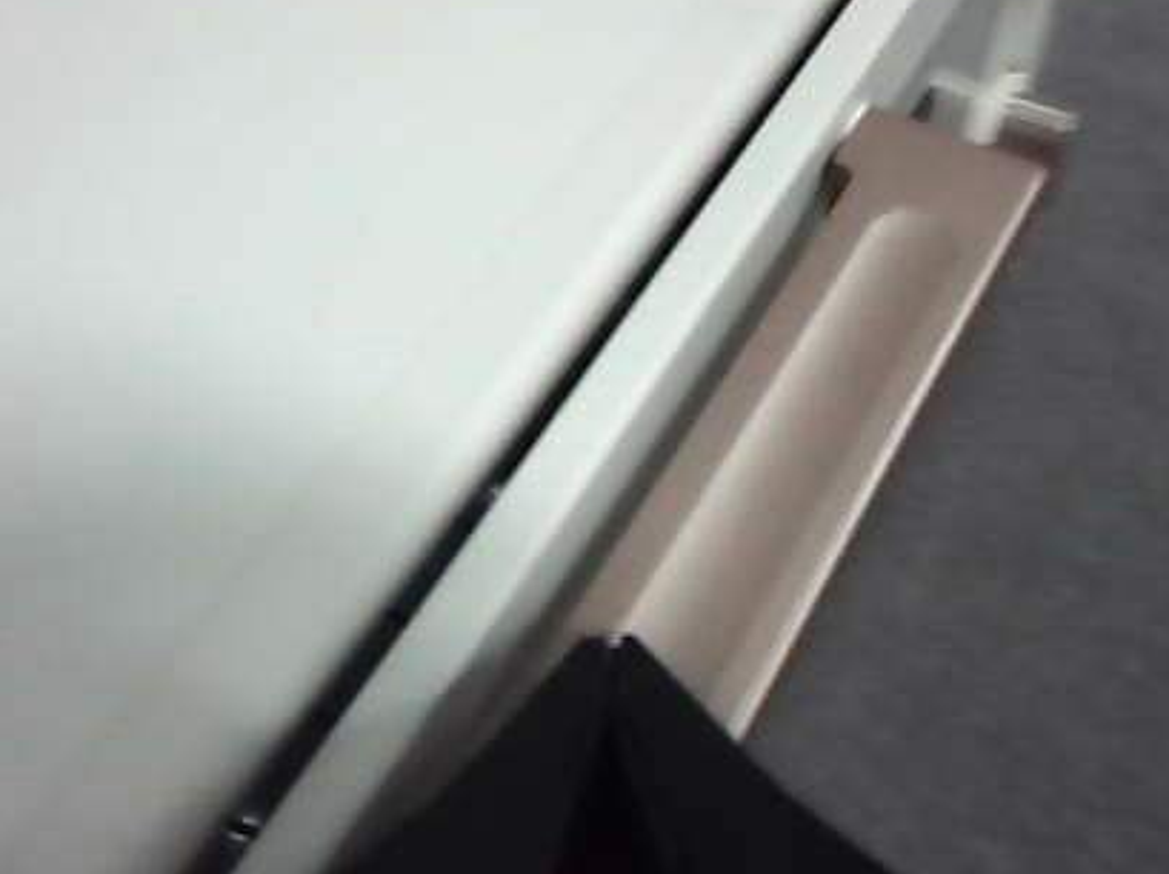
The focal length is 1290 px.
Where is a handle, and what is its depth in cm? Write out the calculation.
Position in the image: (816, 452)
Endpoints: (736, 362), (895, 453)
Apparent size = sqrt((895 - 736)**2 + (453 - 362)**2) = 183 px
Physical size ~ 2.1 cm
Distance from the camera = focal length * physical size / apparent size = 1290 * 2.1 / 183 = 14.8 cm
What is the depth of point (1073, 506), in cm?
34.9
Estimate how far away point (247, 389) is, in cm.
14.7
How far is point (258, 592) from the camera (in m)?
0.134
